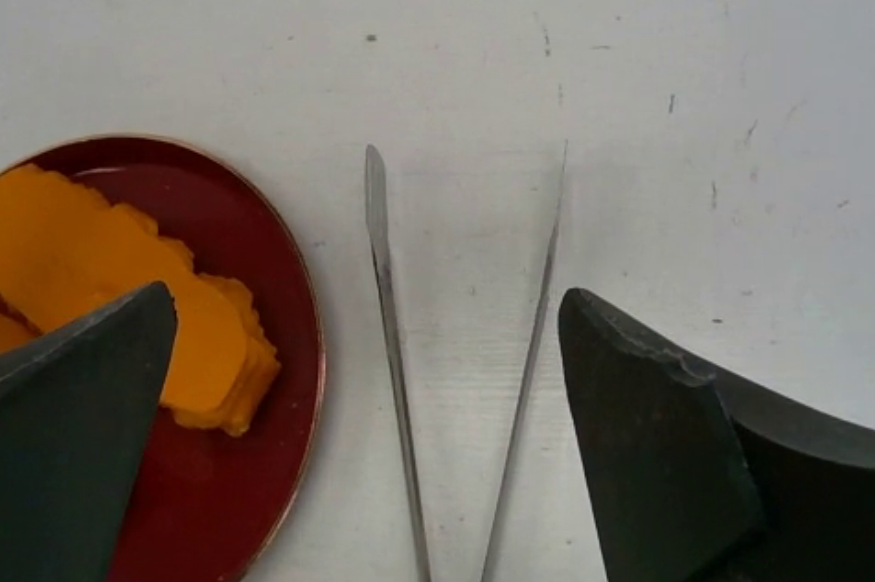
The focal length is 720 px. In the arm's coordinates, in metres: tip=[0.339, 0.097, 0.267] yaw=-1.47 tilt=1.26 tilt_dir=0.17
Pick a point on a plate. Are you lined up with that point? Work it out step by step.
Plate: at (258, 509)
Spot straight below the gripper: (483, 423)
Gap right in the image ≈ -0.121 m
Gap up in the image ≈ -0.044 m
Image right, in the arm's axes = (cos(yaw), sin(yaw)) = (cos(-1.47), sin(-1.47)) = (0.101, -0.995)
Image up, in the arm's axes = (-sin(yaw), cos(yaw)) = (0.995, 0.101)
Move = gap right × image right + gap up × image up = -0.121 × (0.101, -0.995) + (-0.044) × (0.995, 0.101) = (-0.056, 0.116) m
Target = tip + move = (0.339, 0.097) + (-0.056, 0.116) = (0.283, 0.213) m
Distance to move = √((-0.056)² + 0.116²) = 0.129 m
Lined up (within 0.02 m)? 0.129 ≥ 0.02, so no
